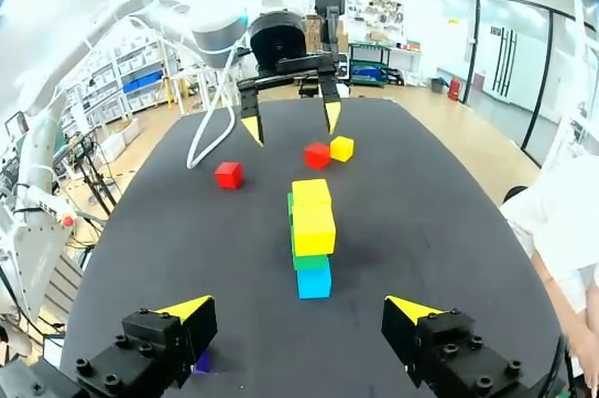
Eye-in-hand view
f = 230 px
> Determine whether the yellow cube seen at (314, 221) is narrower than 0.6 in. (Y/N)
N
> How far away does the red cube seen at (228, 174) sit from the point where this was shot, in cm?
Roughly 32.2 cm from the viewpoint.
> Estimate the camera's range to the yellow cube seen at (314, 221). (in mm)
Its depth is about 174 mm.
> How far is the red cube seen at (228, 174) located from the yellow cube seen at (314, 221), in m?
About 0.202 m apart.
